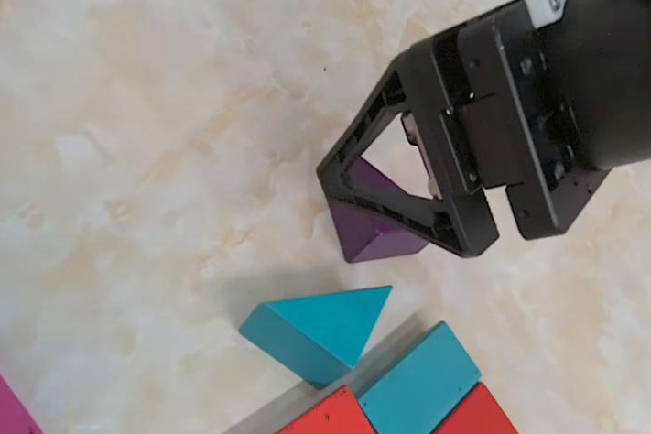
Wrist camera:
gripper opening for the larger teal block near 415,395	3.0 centimeters
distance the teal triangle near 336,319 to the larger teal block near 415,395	5.0 centimeters
